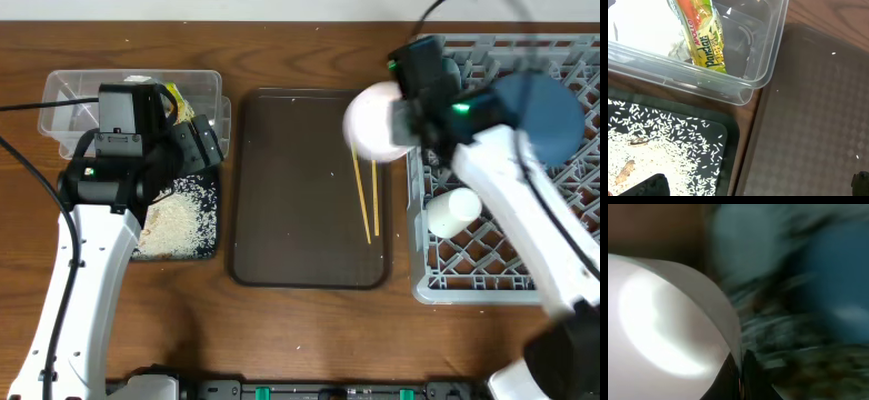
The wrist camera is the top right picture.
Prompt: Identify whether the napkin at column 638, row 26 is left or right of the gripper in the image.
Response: left

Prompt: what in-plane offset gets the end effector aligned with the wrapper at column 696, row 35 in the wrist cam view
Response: left: 8.2cm; up: 3.9cm

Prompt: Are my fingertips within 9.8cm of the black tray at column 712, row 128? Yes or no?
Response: no

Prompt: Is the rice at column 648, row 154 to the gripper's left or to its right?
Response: left

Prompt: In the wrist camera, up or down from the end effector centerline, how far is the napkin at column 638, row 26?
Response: up: 5.0cm

